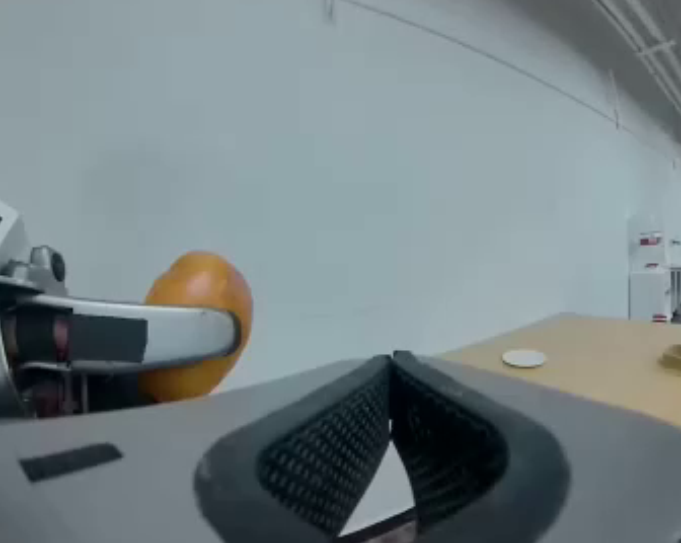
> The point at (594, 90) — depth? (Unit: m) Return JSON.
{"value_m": 1.523}
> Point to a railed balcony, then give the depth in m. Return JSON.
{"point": null, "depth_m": null}
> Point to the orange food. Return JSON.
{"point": [203, 280]}
